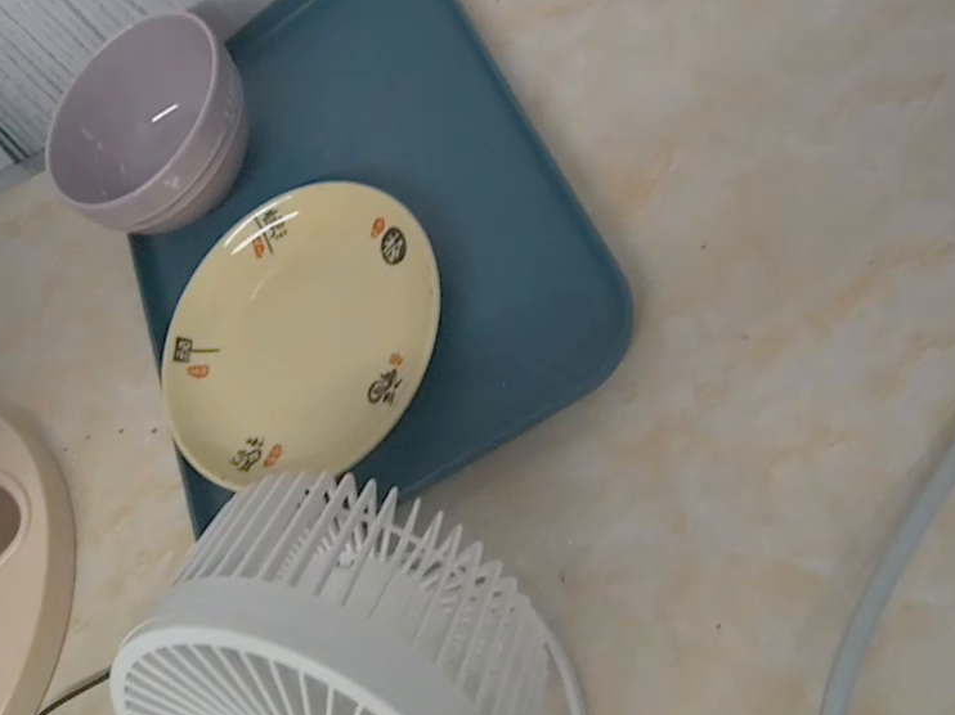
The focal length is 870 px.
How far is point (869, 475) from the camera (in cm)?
29.4
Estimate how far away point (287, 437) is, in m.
0.383
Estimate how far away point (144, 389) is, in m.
0.446
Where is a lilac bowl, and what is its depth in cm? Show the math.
Location: (144, 125)
Edges: (52, 178), (242, 83)
Size in the image = √((242 − 52)² + (178 − 83)²) = 212 px
Actual size ≈ 11.5 cm
Depth = focal length × actual size ÷ size in the image = 870 × 11.5 ÷ 212 = 47.2 cm
